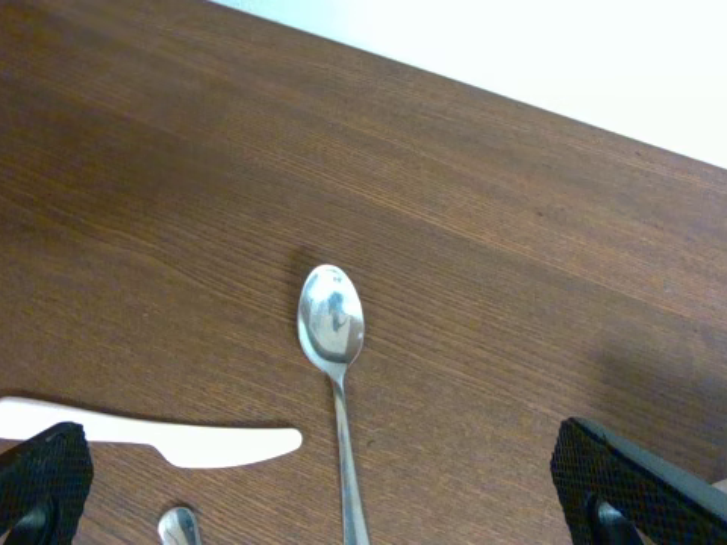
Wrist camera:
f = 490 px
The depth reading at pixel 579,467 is 90mm.
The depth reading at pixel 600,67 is 382mm.
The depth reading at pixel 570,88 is 402mm.
